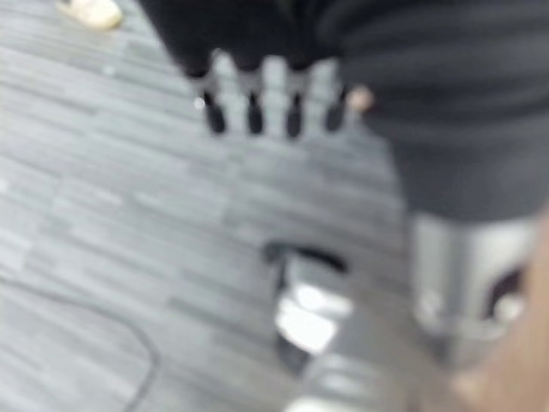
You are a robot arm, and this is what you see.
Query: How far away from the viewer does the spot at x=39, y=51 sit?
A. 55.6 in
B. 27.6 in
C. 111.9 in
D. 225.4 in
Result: B.
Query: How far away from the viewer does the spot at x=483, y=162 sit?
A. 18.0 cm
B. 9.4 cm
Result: B.
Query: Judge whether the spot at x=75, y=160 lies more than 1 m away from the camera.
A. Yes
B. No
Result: B.
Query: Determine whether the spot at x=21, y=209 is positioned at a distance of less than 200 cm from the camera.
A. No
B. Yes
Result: B.
